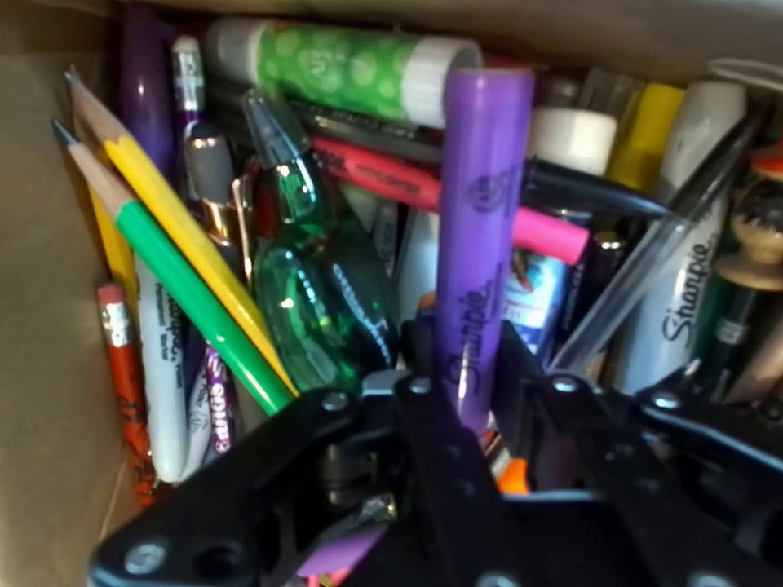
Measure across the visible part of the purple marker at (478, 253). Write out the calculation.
Real size: about 1.6 cm
Edge pixels: (437, 249), (510, 257)
Size in the image = sqrt((510 - 437)^2 + (257 - 249)^2) = 73 px
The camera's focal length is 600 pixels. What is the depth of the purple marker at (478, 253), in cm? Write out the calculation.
Depth = focal length * real size / size in the image = 600 * 1.6 / 73 = 13.2 cm
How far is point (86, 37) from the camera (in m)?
0.145
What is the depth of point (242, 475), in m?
0.099
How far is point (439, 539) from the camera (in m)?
0.077
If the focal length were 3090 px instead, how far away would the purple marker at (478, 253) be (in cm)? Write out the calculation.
Depth = focal length * real size / size in the image = 3090 * 1.6 / 73 = 67.7 cm
